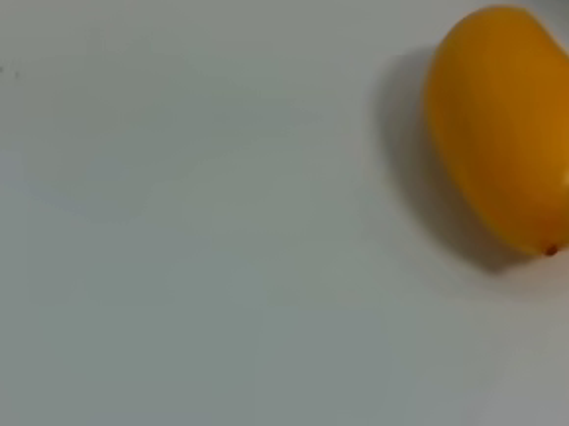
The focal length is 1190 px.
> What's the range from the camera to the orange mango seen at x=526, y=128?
~44.4 cm
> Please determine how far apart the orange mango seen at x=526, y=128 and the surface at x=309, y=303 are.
~10.2 cm
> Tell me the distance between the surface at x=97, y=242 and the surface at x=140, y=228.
~1.8 cm
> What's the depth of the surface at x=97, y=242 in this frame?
~46.4 cm
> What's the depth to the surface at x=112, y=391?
~42.2 cm
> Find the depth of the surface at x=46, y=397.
~41.9 cm
